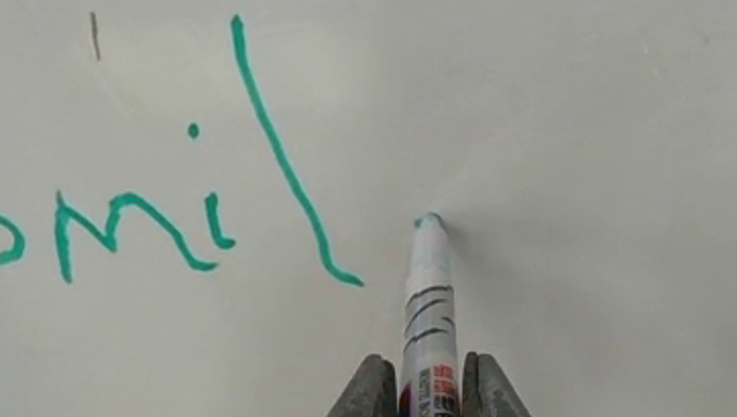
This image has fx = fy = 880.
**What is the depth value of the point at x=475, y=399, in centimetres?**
11.9 cm

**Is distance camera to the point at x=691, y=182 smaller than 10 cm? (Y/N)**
N

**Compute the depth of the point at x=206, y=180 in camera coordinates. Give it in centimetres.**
22.0 cm

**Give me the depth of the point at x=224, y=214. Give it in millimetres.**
223 mm

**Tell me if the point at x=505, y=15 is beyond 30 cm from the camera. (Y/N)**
N

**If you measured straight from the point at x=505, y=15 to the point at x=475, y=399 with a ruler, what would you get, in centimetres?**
8.9 cm

